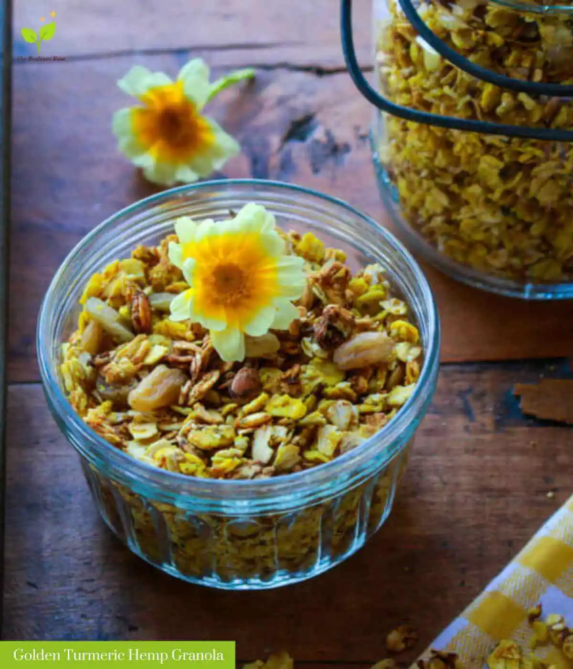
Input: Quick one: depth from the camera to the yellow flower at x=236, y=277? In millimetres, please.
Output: 374 mm
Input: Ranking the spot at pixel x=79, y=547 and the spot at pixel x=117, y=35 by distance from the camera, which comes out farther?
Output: The spot at pixel x=117, y=35
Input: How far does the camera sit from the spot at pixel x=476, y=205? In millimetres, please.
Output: 413 mm
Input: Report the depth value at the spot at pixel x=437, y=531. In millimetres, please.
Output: 404 mm
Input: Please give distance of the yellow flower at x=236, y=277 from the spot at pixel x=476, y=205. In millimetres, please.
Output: 78 mm
